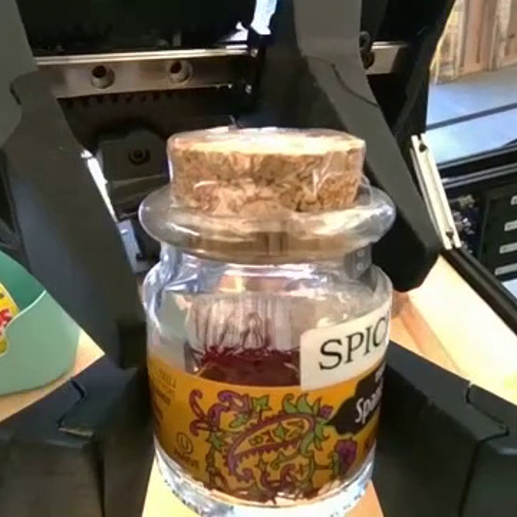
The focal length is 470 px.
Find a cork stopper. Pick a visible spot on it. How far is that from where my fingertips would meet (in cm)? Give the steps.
Where the fingertips would meet: pixel (252, 344), depth ~ 11.0 cm
Cork stopper: pixel (270, 171), depth ~ 6.2 cm
Forward = object depth - fingertip depth = 6.2 - 11.0 = -4.8 cm
Right of the fingertips ~ -0.2 cm
Down from the fingertips ~ -3.1 cm
Total distance = sqrt(forward**2 + right**2 + down**2) = sqrt((-4.8)**2 + (-0.2)**2 + (-3.1)**2) = 5.7 cm
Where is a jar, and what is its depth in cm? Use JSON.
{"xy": [267, 217], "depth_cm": 6.3}
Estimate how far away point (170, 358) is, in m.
0.07
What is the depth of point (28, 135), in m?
0.07
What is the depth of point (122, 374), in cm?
7.7
